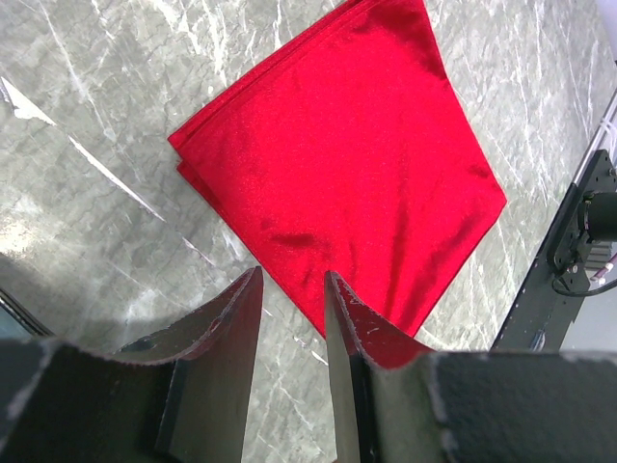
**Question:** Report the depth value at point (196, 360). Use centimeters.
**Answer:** 6.4 centimeters

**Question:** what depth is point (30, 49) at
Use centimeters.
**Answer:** 18.4 centimeters

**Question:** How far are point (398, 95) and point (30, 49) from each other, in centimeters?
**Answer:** 24.8 centimeters

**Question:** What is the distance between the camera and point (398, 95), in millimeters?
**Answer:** 311 millimeters

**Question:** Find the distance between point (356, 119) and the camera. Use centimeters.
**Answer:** 28.8 centimeters

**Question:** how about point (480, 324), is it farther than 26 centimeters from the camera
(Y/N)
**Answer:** Y

